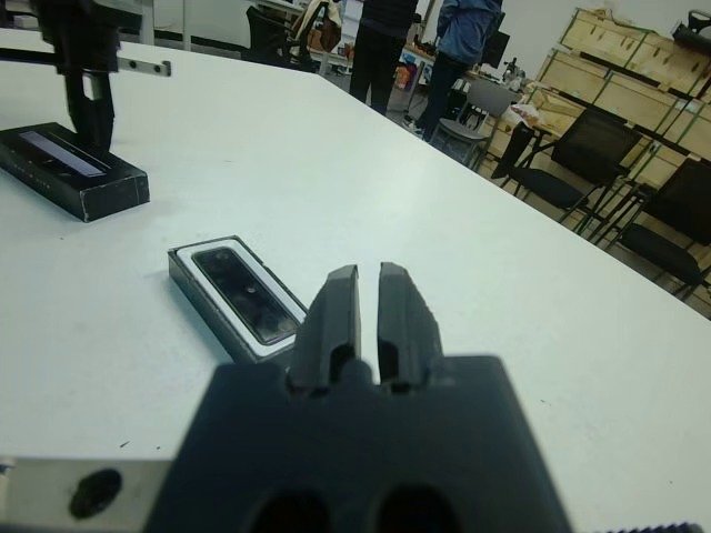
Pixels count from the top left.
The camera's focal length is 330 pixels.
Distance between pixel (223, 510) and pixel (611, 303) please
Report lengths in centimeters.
Around 48.8 cm, point to point.

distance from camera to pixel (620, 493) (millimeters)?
208 mm, roughly.

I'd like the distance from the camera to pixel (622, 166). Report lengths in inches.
Maybe 89.4 in.

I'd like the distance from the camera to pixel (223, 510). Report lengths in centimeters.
Somewhere near 4.2 cm.

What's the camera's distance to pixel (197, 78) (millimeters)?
Close to 558 mm.

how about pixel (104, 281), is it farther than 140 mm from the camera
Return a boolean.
true

